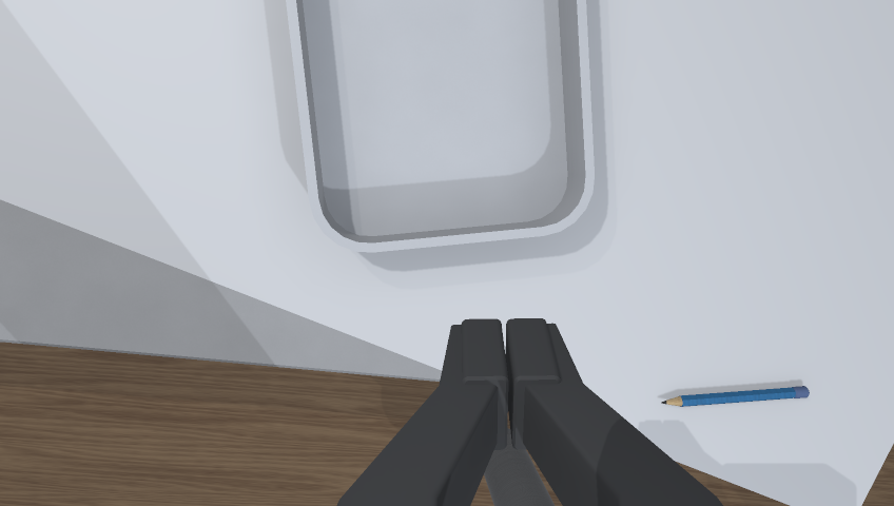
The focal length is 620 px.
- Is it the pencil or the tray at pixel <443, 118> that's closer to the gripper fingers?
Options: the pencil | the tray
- the tray
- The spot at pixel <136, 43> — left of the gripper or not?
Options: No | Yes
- Yes
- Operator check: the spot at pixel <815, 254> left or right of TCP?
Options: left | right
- right
